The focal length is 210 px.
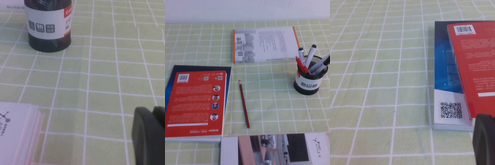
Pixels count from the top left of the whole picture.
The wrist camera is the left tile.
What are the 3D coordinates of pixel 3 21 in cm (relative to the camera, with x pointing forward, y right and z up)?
(45.6, -17.6, 13.6)

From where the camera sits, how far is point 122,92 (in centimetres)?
31.0

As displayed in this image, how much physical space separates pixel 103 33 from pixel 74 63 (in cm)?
12.1

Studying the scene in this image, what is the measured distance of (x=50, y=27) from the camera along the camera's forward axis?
346 mm

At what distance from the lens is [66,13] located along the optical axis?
343mm

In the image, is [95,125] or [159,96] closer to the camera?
[95,125]

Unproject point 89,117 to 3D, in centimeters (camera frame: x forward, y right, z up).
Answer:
(27.1, 0.9, -4.6)

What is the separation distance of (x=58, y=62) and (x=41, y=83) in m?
0.060

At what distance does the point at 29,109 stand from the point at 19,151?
5.7cm

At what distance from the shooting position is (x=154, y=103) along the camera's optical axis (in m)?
0.296

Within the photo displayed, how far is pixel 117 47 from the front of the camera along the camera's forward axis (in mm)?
398

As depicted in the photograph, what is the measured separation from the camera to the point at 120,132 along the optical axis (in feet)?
0.842

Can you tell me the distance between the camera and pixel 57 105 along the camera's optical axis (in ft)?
0.931

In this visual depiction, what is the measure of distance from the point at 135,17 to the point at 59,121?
34.4 cm

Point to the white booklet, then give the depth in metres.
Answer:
(0, 127), 0.236 metres

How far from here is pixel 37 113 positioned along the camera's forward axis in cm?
26.2

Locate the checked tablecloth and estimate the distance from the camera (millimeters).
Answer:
(100, 79), 329 millimeters

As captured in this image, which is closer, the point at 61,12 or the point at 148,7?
the point at 61,12

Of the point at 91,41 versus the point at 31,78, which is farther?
the point at 91,41
